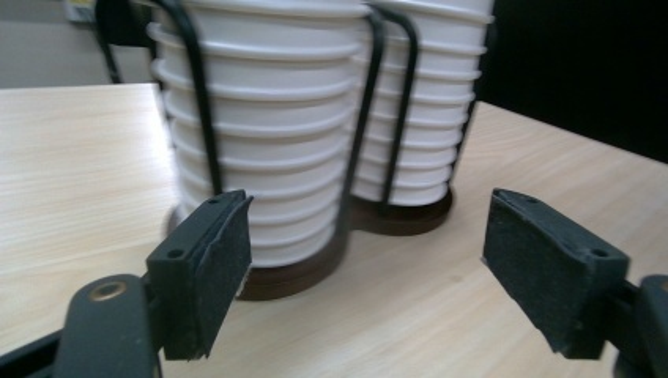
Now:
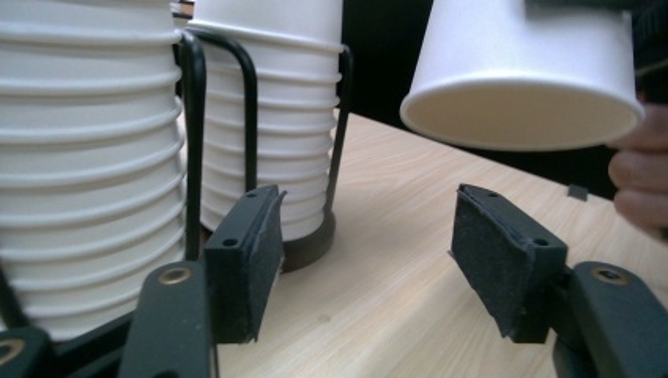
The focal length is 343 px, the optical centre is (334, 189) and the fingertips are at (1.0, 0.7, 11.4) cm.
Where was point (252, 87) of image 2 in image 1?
[413, 58]
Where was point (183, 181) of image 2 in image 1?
[347, 144]
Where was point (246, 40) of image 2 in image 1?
[415, 12]
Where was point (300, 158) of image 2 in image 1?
[438, 127]
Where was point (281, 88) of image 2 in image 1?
[435, 60]
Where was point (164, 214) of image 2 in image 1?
[329, 174]
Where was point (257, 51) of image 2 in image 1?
[423, 23]
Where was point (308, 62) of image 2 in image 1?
[461, 33]
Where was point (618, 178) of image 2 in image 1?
out of view
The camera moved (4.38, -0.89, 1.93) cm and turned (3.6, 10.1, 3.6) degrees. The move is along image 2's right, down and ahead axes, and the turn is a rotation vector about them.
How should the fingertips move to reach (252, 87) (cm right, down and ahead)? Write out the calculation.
Match in image 1: (413, 58)
Lens distortion: small
Without the rotation = (413, 58) rotated by (-3.6, -10.1, -3.6) degrees = (343, 82)
Parallax in x = 343 − 252 = 91 px
Pixels from centre = 343 − 334 = 9 px
Depth = (focal length × move right − pixels from centre × move ahead) ÷ parallax = (343 × 4.38 − 9 × 1.93) ÷ 91 = (1502.34 − 17.37) ÷ 91 = 1484.97 ÷ 91 = 16.3 cm
Right of the camera = (x − centre x) × depth ÷ focal length = (252 − 334) × 16.3 ÷ 343 = -3.9 cm
Down from the camera = (y − centre y) × depth ÷ focal length = (87 − 189) × 16.3 ÷ 343 = -4.8 cm
Offset = (right, down, depth) − fingertips = (-3.9, -4.8, 16.3) − (1.0, 0.7, 11.4) = (-4.9, -5.5, 4.9) cm
Between the fingers? no
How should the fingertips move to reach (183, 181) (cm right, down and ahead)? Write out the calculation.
Match in image 1: (347, 144)
Lens distortion: small
Without the rotation = (347, 144) rotated by (-3.6, -10.1, -3.6) degrees = (284, 167)
Parallax in x = 284 − 183 = 101 px
Pixels from centre = 284 − 334 = -50 px
Depth = (focal length × move right − pixels from centre × move ahead) ÷ parallax = (343 × 4.38 − (-50) × 1.93) ÷ 101 = (1502.34 − (-96.5)) ÷ 101 = 1598.84 ÷ 101 = 15.8 cm
Right of the camera = (x − centre x) × depth ÷ focal length = (183 − 334) × 15.8 ÷ 343 = -7.0 cm
Down from the camera = (y − centre y) × depth ÷ focal length = (181 − 189) × 15.8 ÷ 343 = -0.4 cm
Offset = (right, down, depth) − fingertips = (-7.0, -0.4, 15.8) − (1.0, 0.7, 11.4) = (-8.0, -1.1, 4.4) cm
Between the fingers? no
